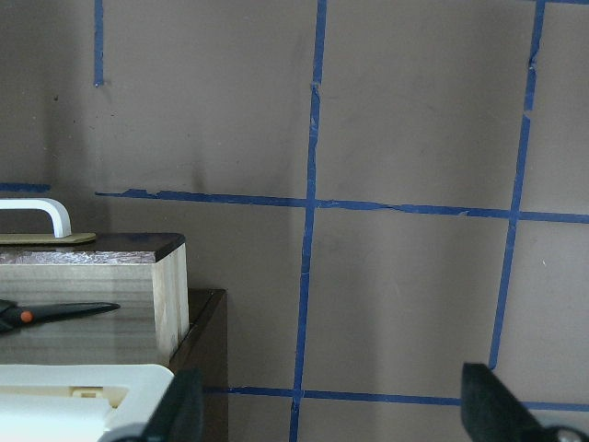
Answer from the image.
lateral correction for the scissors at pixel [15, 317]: left
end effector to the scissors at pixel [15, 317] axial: 6.7 in
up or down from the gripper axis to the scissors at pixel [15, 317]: down
